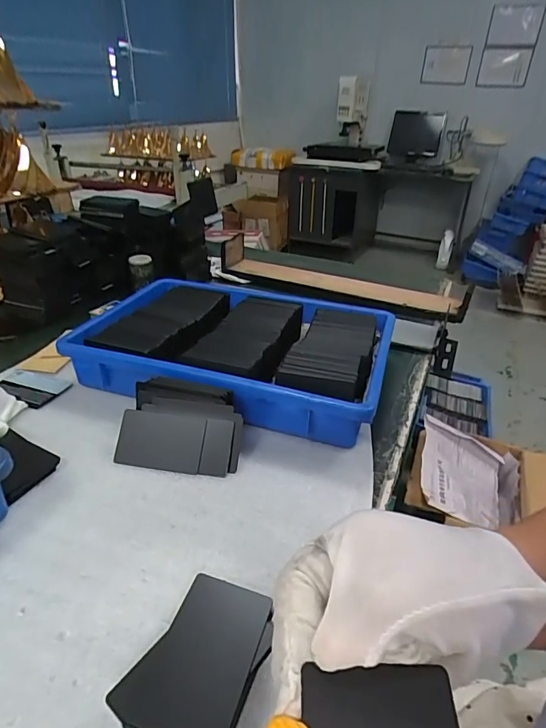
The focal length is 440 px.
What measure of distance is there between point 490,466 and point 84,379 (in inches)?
45.42

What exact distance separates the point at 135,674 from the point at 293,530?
0.157 metres

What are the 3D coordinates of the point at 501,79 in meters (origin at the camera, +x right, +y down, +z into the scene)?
(1.166, -1.451, 2.225)

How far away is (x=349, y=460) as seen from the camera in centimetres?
43.3

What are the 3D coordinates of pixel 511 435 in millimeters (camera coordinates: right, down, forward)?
(863, 261, 1578)

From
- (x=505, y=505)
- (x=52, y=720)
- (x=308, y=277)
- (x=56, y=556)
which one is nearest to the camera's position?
(x=52, y=720)

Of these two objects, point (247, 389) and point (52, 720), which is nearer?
point (52, 720)

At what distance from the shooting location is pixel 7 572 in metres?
0.325

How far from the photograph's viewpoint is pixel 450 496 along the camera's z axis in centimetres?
106.8

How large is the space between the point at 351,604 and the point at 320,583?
2.1 cm

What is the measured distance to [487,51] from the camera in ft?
6.809

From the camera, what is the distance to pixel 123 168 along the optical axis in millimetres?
1873

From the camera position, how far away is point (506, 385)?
182.3 cm

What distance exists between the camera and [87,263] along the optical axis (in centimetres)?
66.9

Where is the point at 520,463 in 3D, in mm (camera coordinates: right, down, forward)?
(676, 270, 1187)

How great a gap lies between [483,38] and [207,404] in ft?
8.060

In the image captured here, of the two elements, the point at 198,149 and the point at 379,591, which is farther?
the point at 198,149

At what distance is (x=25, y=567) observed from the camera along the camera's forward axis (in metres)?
0.329

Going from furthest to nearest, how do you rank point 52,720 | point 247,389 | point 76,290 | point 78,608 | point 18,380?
point 76,290, point 18,380, point 247,389, point 78,608, point 52,720

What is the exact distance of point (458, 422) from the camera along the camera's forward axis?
55.77 inches

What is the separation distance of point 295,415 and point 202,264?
1.453 ft

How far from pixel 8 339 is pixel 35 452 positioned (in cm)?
27.8
